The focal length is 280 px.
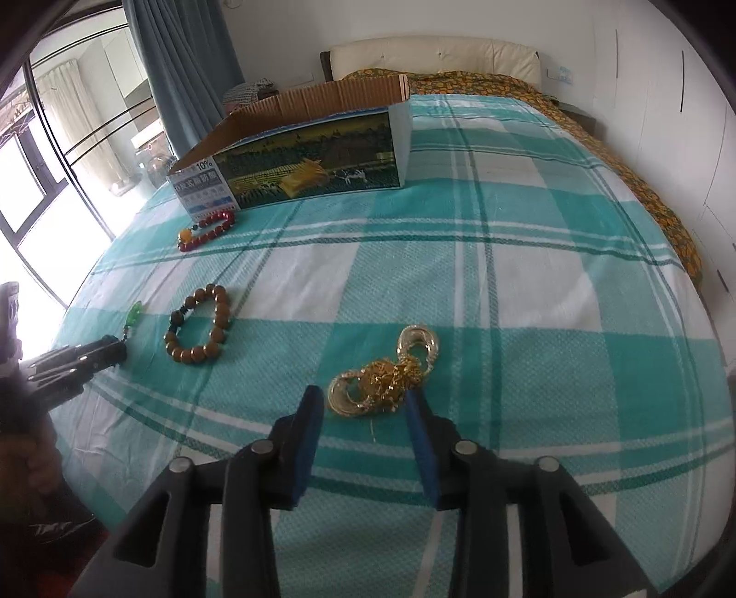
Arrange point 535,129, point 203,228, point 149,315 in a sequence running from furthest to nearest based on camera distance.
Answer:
point 535,129
point 203,228
point 149,315

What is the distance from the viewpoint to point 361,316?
0.174 m

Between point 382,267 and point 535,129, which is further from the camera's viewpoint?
point 535,129

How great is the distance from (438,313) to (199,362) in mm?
166

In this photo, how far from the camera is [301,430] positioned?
0.085 m

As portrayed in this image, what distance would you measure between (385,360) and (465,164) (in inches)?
9.83

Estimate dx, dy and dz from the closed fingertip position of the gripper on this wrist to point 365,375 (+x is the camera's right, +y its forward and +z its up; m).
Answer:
(0.000, 0.011, 0.008)

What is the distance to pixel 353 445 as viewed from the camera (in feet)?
0.424

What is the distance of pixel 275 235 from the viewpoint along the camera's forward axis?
246mm

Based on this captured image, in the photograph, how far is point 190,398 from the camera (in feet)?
0.528

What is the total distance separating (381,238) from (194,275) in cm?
18.2

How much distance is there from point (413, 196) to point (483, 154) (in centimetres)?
13.4

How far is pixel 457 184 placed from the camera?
24.3 centimetres

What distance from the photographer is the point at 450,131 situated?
1.091ft

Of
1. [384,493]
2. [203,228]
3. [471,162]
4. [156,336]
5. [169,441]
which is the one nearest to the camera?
[384,493]

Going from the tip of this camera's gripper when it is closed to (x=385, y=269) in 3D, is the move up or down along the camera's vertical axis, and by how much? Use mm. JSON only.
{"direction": "up", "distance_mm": 70}

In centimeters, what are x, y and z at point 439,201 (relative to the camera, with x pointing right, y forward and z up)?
(6.8, 23.0, 10.4)

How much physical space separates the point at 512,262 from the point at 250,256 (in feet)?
0.701

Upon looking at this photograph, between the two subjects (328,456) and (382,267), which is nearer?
(328,456)

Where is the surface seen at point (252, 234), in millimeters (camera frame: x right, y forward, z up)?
(-108, 255, 82)

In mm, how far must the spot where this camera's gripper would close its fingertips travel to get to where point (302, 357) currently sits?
51

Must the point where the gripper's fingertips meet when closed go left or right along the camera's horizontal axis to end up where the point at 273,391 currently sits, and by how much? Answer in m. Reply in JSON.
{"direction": "left", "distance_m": 0.052}

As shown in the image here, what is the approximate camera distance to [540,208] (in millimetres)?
205

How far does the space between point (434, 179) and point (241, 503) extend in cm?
29.1

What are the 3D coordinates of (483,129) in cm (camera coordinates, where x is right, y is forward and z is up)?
(18.3, 32.9, 28.6)

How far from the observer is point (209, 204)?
28.6cm

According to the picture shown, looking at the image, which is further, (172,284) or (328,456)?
(172,284)
